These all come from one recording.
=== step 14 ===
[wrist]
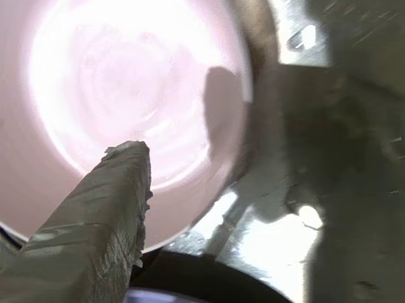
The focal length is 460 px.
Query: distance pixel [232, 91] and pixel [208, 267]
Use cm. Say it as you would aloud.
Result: eight centimetres
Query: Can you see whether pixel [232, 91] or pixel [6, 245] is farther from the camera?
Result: pixel [6, 245]
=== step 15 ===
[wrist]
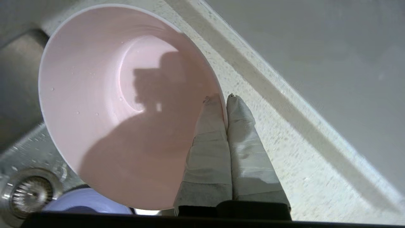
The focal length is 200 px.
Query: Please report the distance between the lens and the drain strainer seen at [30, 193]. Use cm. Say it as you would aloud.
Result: forty-two centimetres
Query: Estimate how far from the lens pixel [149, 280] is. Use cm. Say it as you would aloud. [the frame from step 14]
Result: twenty-two centimetres
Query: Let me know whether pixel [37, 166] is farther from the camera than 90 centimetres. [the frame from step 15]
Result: no
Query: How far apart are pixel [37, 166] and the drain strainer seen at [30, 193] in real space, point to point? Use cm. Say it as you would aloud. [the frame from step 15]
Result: six centimetres
